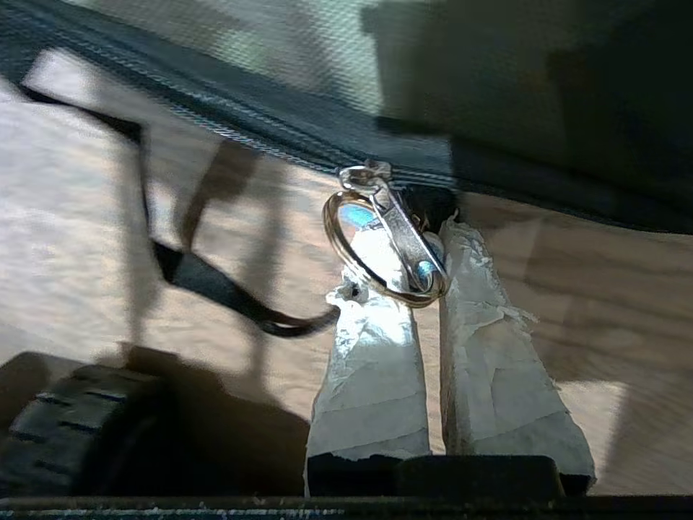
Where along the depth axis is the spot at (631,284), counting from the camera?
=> About 28.2 centimeters.
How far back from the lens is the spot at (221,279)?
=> About 34.7 centimeters.
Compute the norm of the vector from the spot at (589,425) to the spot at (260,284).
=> About 26.6 centimeters.
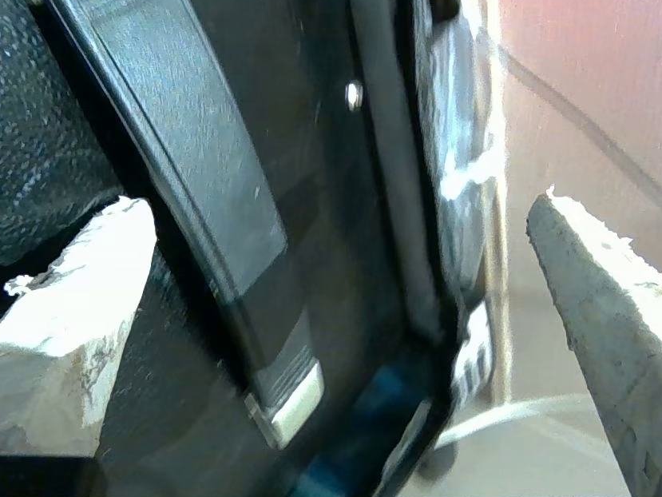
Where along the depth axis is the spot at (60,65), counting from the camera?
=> About 11.1 centimeters.
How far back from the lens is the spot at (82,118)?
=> About 11.6 centimeters.
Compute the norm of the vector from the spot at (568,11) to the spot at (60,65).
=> About 39.3 centimeters.
